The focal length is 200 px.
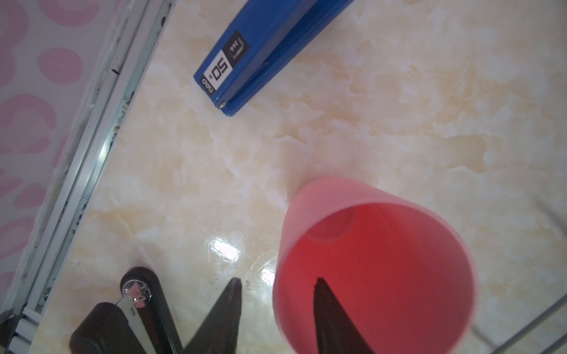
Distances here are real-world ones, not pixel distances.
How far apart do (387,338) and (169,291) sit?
19.6cm

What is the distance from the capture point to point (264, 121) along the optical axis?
0.170 m

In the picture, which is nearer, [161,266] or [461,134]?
[461,134]

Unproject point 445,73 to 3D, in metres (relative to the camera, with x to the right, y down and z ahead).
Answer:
(0.134, -0.077, 0.156)

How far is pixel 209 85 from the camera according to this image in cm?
13.5

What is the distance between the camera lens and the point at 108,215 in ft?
0.628

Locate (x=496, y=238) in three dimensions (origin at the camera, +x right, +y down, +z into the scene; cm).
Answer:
(19.5, 5.1, 17.4)

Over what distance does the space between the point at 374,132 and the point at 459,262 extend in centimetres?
11.1

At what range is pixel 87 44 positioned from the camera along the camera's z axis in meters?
0.196

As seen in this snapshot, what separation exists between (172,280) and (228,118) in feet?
0.527

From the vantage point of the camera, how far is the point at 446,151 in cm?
16.5

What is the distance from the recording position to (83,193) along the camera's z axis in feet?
0.698

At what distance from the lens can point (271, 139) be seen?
0.563 ft

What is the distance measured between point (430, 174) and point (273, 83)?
0.153 m

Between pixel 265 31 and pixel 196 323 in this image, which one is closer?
pixel 265 31

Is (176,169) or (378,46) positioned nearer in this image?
(378,46)

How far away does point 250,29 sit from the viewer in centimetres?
12.0

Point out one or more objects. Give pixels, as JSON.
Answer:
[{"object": "pink cup", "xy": [383, 269]}]
